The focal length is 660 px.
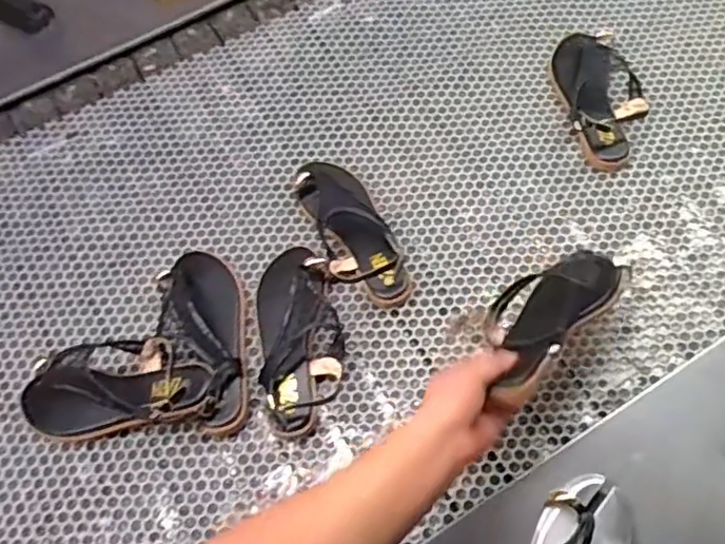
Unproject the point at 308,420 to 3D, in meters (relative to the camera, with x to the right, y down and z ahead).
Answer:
(-0.060, 0.173, 0.774)

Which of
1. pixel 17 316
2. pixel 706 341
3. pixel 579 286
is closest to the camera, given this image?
pixel 579 286

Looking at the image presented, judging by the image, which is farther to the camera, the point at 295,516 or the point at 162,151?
the point at 162,151

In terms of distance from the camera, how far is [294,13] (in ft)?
3.554

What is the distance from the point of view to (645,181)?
2.828ft

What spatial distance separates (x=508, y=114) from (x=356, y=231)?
28.7 cm

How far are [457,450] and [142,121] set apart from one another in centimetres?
72.4

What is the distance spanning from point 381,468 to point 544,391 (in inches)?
11.98

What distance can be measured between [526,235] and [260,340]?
14.48 inches

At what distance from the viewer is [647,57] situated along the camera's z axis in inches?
37.44

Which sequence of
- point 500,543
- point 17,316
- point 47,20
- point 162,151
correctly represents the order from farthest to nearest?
point 47,20
point 162,151
point 17,316
point 500,543

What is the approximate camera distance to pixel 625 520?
2.087 ft

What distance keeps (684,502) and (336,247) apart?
0.506 metres

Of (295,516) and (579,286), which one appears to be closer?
(295,516)

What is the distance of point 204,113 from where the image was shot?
101.9cm

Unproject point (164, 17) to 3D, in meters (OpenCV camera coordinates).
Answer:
(-0.306, -0.400, 1.079)

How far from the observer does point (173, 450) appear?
790 millimetres

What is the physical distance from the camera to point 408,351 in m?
0.810

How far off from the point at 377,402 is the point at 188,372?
0.225 metres

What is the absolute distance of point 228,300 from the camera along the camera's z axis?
2.784 feet

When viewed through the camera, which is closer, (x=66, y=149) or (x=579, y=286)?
(x=579, y=286)

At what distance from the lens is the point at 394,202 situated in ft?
2.962

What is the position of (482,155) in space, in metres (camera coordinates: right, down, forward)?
(0.173, -0.165, 0.926)
